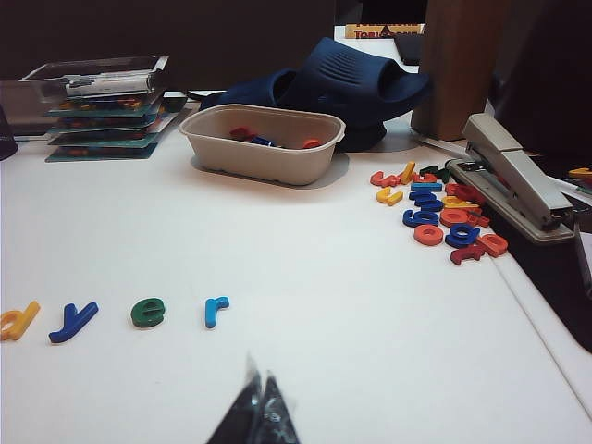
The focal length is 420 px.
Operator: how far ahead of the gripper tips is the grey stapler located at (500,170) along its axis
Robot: 30.8 cm
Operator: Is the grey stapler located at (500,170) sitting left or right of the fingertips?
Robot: right
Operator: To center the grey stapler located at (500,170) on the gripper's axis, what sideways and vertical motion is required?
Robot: 19.1 cm right and 8.7 cm down
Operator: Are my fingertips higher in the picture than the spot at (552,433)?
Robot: yes
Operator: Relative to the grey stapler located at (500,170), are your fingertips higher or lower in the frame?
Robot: lower
